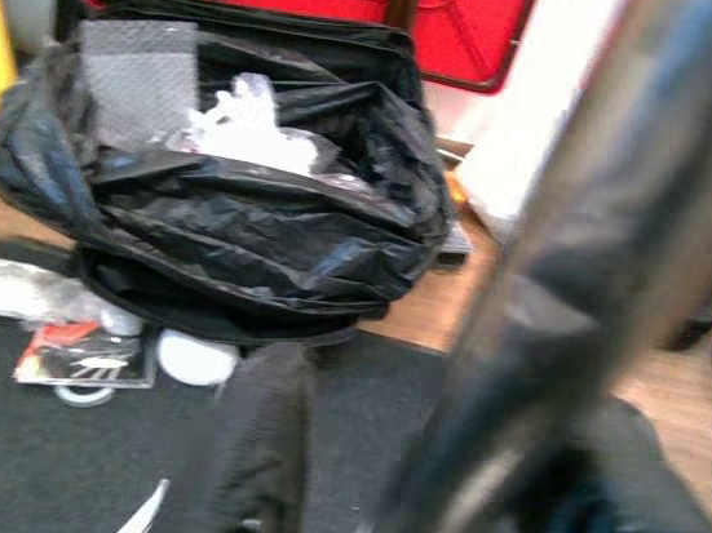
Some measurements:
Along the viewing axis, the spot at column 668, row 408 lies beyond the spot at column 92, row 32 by 16.5 cm.
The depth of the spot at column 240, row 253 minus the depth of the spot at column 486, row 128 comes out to -62.8 cm.
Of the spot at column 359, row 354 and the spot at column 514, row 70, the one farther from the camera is the spot at column 514, row 70.
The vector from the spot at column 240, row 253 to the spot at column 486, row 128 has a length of 81.1 cm.
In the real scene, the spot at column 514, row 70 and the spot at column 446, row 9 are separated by 19.4 cm, point to point.
